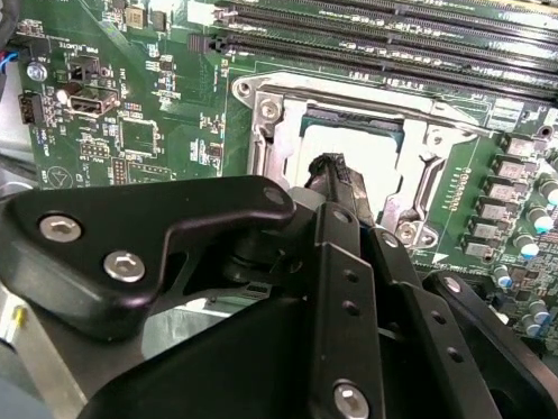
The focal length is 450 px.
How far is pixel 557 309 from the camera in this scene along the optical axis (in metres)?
0.22

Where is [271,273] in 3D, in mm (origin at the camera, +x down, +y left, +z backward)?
(16, 2, -113)

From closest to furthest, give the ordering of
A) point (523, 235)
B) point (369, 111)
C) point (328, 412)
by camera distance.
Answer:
point (328, 412), point (369, 111), point (523, 235)

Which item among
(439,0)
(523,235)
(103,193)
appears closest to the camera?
(103,193)

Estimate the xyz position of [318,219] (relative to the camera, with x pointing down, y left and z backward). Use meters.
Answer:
(0.003, -0.010, -0.117)

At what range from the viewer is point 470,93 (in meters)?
0.17

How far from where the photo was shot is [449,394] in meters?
0.07

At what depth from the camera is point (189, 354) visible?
0.07 metres

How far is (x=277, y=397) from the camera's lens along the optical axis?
69mm

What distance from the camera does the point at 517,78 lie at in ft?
0.55

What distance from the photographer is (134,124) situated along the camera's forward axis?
0.659 ft

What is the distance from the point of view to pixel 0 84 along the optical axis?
16.8 cm

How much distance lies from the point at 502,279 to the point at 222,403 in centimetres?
18.5

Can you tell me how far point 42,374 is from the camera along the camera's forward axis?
0.07 metres

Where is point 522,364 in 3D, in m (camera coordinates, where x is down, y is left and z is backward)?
(0.035, -0.055, -0.097)

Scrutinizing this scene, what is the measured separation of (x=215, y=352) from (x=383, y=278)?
2.06 inches

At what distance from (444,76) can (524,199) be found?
7.0 centimetres

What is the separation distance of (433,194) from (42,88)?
178 millimetres

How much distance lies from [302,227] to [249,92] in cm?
8.7

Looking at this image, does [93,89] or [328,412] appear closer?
[328,412]

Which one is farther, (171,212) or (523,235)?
(523,235)

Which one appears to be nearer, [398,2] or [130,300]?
[130,300]

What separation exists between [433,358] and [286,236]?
4.7cm
